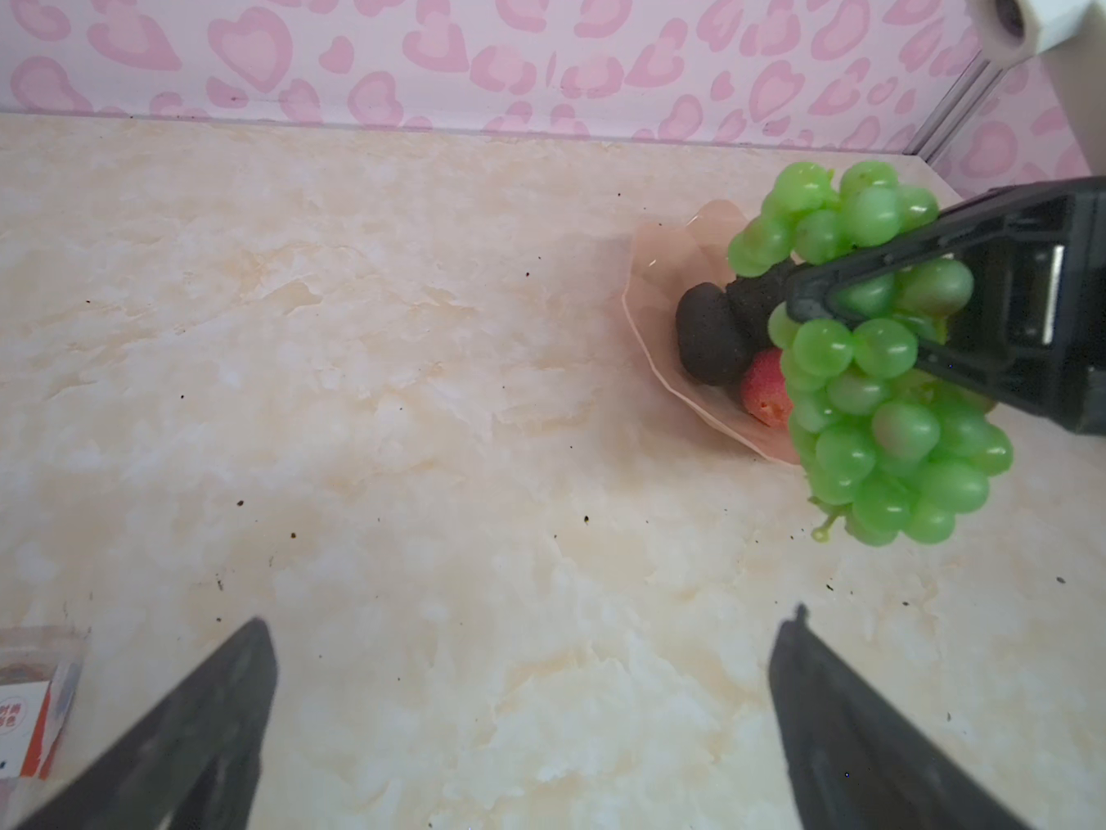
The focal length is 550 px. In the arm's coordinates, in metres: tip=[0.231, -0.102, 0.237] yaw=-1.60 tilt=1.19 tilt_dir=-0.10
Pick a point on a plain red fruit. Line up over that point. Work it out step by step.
Plain red fruit: at (764, 394)
Spot straight below the gripper: (423, 785)
Offset right in the image: about 0.220 m
Offset up in the image: about 0.209 m
Image right, in the arm's axes = (cos(yaw), sin(yaw)) = (cos(-1.60), sin(-1.60)) = (-0.029, -1.000)
Image up, in the arm's axes = (-sin(yaw), cos(yaw)) = (1.000, -0.029)
Move = offset right * image right + offset up * image up = 0.220 * (-0.029, -1.000) + 0.209 * (1.000, -0.029) = (0.203, -0.226) m
Target = tip + move = (0.231, -0.102) + (0.203, -0.226) = (0.434, -0.328) m
Length of the move = sqrt(0.203^2 + (-0.226)^2) = 0.304 m
Lined up to begin with (within 0.02 m)? 0.304 >= 0.02, so no
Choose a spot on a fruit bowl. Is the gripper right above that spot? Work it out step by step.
Fruit bowl: at (677, 254)
Spot straight below the gripper: (423, 785)
Offset right in the image: about 0.179 m
Offset up in the image: about 0.341 m
Image right, in the arm's axes = (cos(yaw), sin(yaw)) = (cos(-1.60), sin(-1.60)) = (-0.029, -1.000)
Image up, in the arm's axes = (-sin(yaw), cos(yaw)) = (1.000, -0.029)
Move = offset right * image right + offset up * image up = 0.179 * (-0.029, -1.000) + 0.341 * (1.000, -0.029) = (0.336, -0.189) m
Target = tip + move = (0.231, -0.102) + (0.336, -0.189) = (0.567, -0.291) m
Length of the move = sqrt(0.336^2 + (-0.189)^2) = 0.386 m
Lined up (within 0.02 m)? 0.386 >= 0.02, so no
